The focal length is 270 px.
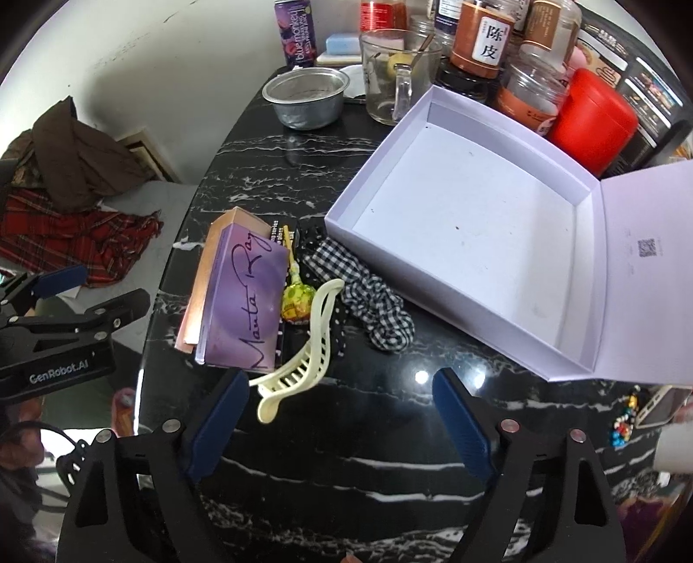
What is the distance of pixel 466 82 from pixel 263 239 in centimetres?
27.5

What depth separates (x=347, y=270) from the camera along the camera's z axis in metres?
0.175

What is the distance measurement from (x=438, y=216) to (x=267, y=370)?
187 mm

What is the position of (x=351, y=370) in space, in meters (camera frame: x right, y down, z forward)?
(0.008, 0.055, 0.190)

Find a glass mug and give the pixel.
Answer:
(399,73)

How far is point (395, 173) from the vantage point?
23.5 cm

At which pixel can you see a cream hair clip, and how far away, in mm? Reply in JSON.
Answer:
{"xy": [299, 368], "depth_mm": 161}

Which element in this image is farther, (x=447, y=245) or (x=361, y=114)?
(x=361, y=114)

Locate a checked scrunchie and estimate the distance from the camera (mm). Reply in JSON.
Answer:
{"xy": [372, 303], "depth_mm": 175}

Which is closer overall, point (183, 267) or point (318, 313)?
point (318, 313)

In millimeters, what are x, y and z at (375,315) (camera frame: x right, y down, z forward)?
(23, 14, 177)

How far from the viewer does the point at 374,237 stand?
0.706ft

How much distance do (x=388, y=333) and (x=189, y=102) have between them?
666mm

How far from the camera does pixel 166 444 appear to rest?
0.059 m

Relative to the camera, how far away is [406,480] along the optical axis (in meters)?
0.161

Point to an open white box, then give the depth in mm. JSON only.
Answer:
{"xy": [468, 216], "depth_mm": 218}

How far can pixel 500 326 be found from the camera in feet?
0.481

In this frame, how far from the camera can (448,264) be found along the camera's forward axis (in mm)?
206

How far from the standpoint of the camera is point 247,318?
0.157m

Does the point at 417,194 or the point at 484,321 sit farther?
the point at 417,194

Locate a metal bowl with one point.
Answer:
(307, 98)

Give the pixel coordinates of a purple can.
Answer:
(297, 30)

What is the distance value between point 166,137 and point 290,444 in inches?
31.39
